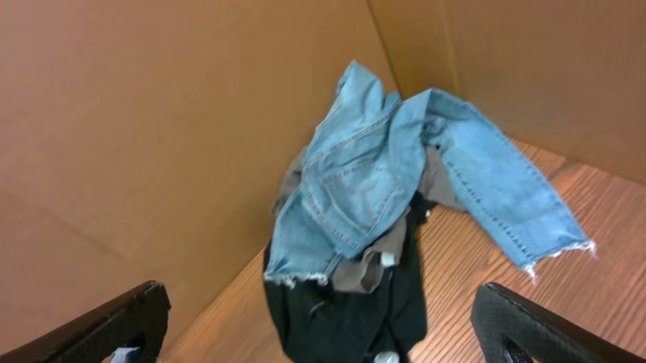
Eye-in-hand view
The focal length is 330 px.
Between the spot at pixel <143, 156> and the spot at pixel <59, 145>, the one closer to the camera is the spot at pixel <59, 145>.
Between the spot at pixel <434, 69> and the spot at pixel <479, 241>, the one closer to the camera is the spot at pixel <479, 241>.
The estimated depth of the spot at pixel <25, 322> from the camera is 49.0 cm.
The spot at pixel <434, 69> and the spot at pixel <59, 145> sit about 67.2 cm from each other.
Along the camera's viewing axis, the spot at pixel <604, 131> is 51.8 cm out.
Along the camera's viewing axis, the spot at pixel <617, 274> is 47.3 cm out.
